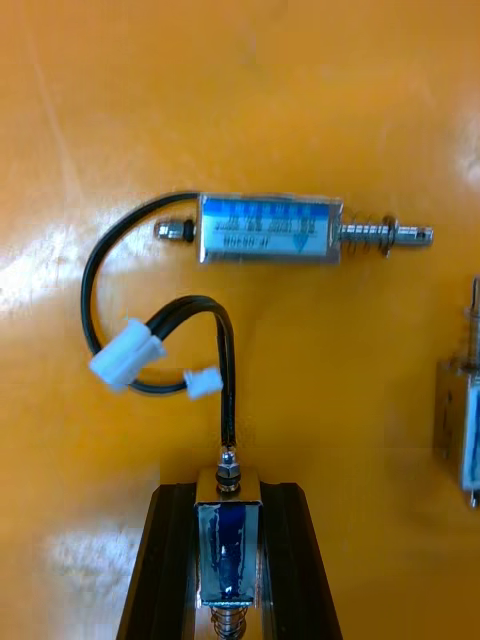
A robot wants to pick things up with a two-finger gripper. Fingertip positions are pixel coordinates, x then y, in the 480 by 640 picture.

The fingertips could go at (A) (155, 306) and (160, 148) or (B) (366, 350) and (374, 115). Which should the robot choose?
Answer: B

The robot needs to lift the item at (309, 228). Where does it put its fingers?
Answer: [[287, 307], [293, 153]]

